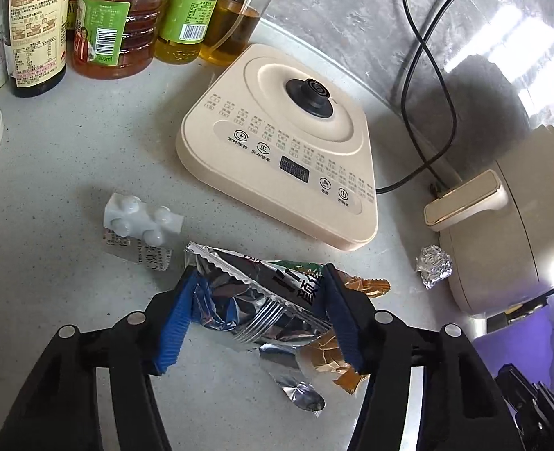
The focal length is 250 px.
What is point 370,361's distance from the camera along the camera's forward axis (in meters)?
0.066

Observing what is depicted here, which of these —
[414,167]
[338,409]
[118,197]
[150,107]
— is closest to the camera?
[118,197]

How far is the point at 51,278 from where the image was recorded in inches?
3.60

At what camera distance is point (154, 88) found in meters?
0.176

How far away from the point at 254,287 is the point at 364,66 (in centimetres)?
31.2

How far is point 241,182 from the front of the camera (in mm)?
147

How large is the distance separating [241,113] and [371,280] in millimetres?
154

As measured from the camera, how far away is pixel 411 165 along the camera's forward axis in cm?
35.4

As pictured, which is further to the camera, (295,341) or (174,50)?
(174,50)

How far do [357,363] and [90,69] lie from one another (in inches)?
10.16

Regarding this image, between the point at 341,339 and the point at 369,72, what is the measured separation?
1.058 ft

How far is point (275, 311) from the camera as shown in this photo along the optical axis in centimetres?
10.2

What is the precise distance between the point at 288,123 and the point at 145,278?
0.519 feet

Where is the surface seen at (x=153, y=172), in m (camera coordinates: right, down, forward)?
(-0.080, -0.034, 0.148)

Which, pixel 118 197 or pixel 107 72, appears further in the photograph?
pixel 107 72

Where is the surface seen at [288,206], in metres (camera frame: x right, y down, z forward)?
(0.007, -0.012, 0.158)

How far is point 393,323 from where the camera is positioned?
75 millimetres

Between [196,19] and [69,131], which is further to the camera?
[196,19]

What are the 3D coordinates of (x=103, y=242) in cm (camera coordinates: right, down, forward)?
(-9.6, 1.2, 11.6)

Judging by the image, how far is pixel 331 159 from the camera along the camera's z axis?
0.204 meters

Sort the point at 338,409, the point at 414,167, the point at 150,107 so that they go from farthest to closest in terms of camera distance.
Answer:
the point at 414,167, the point at 150,107, the point at 338,409

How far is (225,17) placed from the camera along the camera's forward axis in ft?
0.602

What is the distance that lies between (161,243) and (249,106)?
0.126 metres
